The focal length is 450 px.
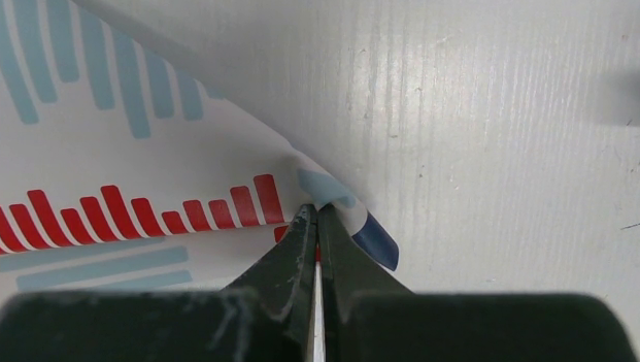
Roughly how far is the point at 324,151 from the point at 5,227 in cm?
12.6

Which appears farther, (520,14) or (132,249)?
(132,249)

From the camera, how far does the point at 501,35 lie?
154 mm

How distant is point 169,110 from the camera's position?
15.5 cm

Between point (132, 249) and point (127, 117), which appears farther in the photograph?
point (132, 249)

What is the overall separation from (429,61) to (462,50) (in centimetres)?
1.3

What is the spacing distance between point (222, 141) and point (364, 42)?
2.46 inches

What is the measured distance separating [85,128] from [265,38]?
0.236 feet

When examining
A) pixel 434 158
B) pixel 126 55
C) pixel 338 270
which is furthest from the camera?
pixel 434 158

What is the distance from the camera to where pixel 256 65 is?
0.502 ft

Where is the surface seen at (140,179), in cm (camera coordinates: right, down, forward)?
(-6.7, 0.0, 16.2)

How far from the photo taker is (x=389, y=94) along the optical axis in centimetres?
15.9

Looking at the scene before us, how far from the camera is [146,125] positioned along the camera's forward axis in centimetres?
15.6

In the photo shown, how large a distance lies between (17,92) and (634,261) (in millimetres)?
255

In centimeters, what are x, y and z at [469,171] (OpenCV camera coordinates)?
(5.9, -0.3, 17.1)

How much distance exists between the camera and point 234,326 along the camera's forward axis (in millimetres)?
32

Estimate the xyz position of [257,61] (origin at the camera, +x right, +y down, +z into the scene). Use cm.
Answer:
(-2.2, -4.2, 15.2)

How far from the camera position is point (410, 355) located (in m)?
0.029

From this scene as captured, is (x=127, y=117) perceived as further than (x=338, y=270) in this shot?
Yes

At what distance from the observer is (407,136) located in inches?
6.50

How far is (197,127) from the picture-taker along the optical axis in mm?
157

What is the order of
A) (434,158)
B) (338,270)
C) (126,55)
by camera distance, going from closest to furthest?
(338,270), (126,55), (434,158)

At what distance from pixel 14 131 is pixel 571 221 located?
0.219 metres
